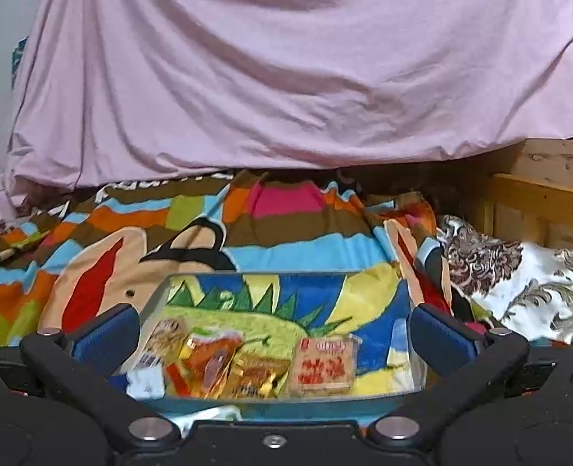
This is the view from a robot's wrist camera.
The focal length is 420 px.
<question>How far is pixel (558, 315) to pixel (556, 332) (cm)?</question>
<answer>2.5 cm</answer>
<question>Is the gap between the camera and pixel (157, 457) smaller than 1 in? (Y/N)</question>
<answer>N</answer>
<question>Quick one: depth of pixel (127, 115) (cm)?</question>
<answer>90.8 cm</answer>
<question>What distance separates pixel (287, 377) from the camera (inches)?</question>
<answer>17.9 in</answer>
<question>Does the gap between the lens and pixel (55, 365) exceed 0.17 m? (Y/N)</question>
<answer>N</answer>
